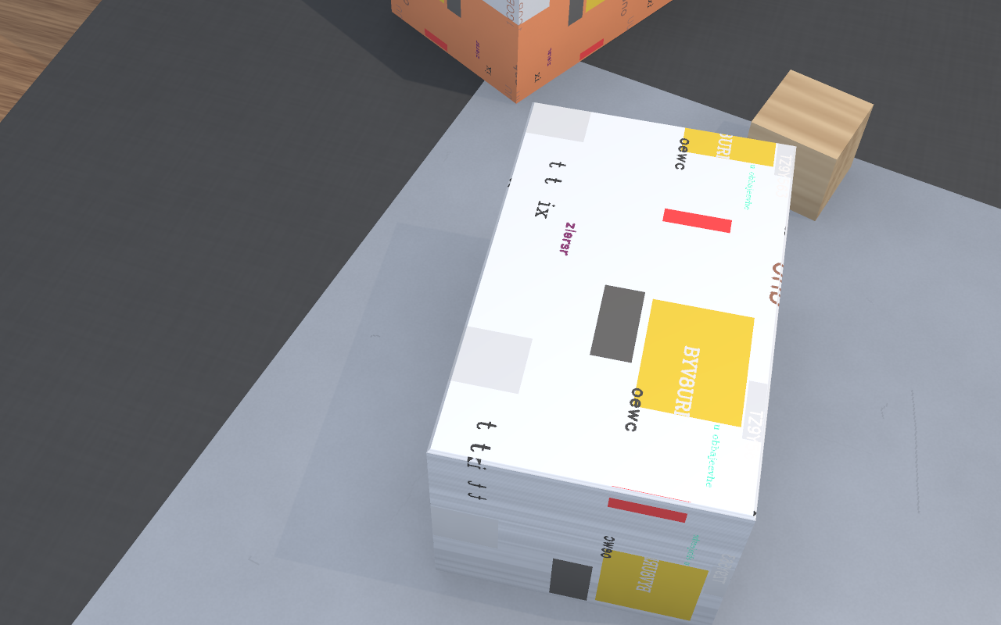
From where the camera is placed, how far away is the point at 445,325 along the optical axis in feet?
1.242

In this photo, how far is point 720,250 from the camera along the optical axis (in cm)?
31.1

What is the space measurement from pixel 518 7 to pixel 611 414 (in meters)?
0.178

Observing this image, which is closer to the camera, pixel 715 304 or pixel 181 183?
pixel 715 304

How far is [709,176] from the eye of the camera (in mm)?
326

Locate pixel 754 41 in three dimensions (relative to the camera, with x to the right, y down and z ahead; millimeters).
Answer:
(100, -107, 462)

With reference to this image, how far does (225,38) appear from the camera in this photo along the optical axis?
0.459 meters

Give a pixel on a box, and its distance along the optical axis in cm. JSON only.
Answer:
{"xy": [616, 367], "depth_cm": 28.8}

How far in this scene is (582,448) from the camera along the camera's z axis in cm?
27.5

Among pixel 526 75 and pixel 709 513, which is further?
pixel 526 75

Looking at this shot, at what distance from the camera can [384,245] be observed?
1.306 feet

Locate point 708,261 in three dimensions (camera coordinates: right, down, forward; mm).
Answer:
(55, -13, 308)

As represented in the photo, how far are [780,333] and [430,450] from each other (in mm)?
151

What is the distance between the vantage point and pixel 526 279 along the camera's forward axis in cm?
30.4

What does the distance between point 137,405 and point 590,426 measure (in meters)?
0.156

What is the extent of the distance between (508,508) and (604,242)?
7.5cm

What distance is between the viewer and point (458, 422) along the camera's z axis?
0.278 m

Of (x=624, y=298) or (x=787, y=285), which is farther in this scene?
(x=787, y=285)
